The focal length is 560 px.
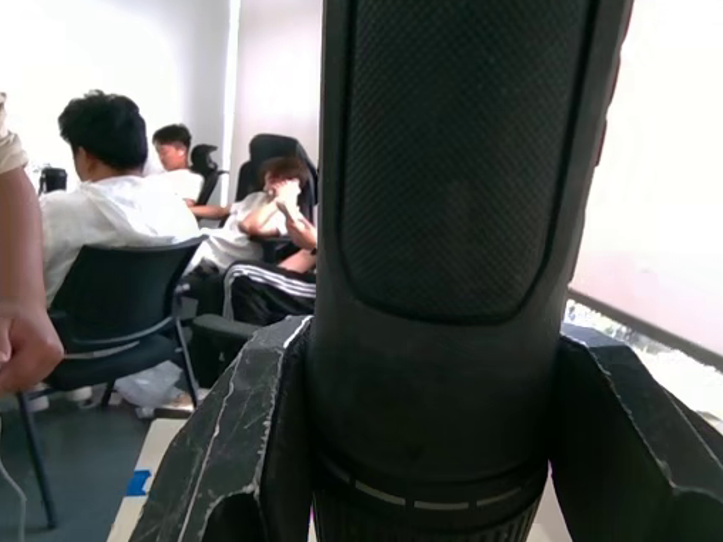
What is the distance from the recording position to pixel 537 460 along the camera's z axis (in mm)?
80

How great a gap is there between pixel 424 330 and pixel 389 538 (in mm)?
33

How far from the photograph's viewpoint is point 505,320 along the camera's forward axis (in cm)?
6.6

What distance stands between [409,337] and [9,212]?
0.746 m

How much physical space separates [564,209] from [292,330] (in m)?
0.046

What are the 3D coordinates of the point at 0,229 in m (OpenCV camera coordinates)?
(-0.420, -0.048, 0.670)

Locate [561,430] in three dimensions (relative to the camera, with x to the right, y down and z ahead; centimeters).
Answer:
(3.0, 2.4, 8.2)

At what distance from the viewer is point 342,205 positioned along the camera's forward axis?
0.065 m

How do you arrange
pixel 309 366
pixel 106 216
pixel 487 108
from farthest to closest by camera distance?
pixel 106 216 > pixel 309 366 > pixel 487 108

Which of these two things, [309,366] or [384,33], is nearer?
[384,33]

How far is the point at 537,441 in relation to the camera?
7.9 centimetres

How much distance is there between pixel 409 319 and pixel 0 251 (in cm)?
73.4

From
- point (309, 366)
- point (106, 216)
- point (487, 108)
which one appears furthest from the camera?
point (106, 216)

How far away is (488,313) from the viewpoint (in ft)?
0.214

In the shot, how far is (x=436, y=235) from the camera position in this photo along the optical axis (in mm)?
62

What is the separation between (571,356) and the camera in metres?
0.079

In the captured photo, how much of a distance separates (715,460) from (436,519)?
0.117ft

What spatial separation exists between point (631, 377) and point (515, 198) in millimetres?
29

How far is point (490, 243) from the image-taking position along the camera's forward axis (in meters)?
0.062

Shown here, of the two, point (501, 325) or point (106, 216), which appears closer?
point (501, 325)

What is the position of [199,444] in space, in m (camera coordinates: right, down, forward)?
(-0.018, 0.020, 0.064)

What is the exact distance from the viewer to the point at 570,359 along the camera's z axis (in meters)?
0.080
